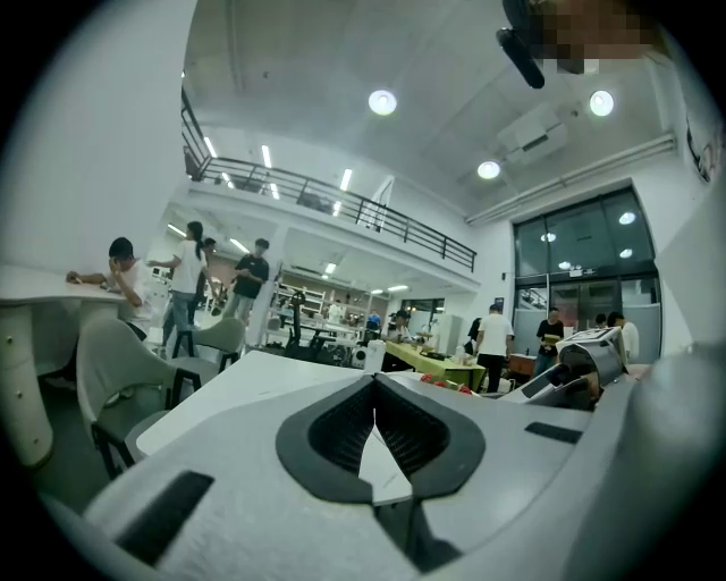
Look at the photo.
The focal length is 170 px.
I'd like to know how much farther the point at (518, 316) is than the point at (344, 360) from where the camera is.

0.56 metres

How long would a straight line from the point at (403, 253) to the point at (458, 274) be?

1.80 metres

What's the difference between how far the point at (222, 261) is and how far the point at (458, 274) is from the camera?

0.83 metres

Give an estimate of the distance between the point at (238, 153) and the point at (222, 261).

3.86 metres

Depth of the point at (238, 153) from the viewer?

4.02 metres

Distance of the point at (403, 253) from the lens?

3.81 metres

